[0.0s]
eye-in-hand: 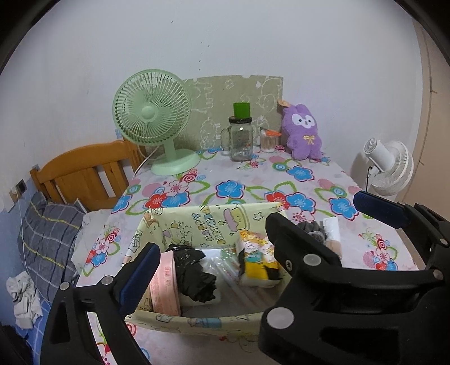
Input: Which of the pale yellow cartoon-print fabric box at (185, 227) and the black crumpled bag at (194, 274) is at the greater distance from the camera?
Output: the pale yellow cartoon-print fabric box
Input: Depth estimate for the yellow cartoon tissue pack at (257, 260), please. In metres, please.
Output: 0.187 m
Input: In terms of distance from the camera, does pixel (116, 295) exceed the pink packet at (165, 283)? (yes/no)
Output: no
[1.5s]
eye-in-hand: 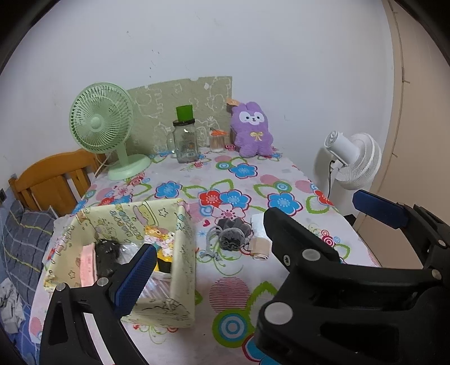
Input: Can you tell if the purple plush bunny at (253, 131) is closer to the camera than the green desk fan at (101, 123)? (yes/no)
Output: no
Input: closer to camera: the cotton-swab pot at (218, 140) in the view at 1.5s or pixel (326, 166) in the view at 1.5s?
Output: the cotton-swab pot at (218, 140) in the view at 1.5s
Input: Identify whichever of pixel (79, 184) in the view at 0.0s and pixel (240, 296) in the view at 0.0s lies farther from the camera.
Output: pixel (79, 184) in the view at 0.0s
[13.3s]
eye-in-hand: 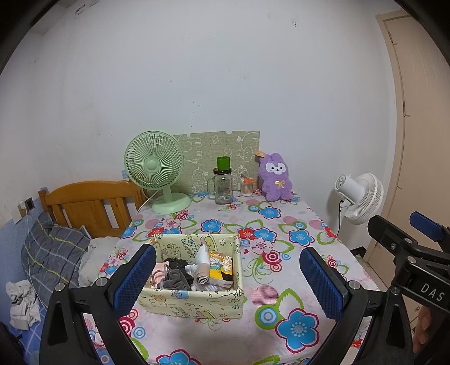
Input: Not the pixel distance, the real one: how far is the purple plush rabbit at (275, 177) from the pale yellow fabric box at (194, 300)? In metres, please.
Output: 0.581 m
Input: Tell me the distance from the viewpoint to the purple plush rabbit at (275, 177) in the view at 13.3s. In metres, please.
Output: 0.698 m
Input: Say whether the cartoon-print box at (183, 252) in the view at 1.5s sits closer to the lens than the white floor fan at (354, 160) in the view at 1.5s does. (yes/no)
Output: yes
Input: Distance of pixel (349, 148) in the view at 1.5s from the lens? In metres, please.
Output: 0.576 m
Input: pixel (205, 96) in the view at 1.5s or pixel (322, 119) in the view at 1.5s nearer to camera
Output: pixel (205, 96) in the view at 1.5s
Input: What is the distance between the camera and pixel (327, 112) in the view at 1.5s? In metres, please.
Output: 0.652 m
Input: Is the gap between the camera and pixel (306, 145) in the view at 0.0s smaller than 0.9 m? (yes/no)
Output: yes
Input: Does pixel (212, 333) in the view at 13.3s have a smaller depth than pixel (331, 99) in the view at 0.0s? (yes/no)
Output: yes
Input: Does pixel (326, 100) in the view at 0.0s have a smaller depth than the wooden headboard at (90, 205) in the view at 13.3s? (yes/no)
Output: yes
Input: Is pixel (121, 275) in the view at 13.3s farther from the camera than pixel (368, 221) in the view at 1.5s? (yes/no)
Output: no
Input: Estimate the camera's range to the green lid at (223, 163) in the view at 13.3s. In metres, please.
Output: 0.649 m
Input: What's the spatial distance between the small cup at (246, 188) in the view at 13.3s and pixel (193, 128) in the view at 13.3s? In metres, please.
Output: 0.351 m
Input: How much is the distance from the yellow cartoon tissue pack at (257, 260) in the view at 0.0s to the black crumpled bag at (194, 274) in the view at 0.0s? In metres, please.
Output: 0.076 m
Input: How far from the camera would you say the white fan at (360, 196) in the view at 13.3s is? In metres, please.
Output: 0.683 m
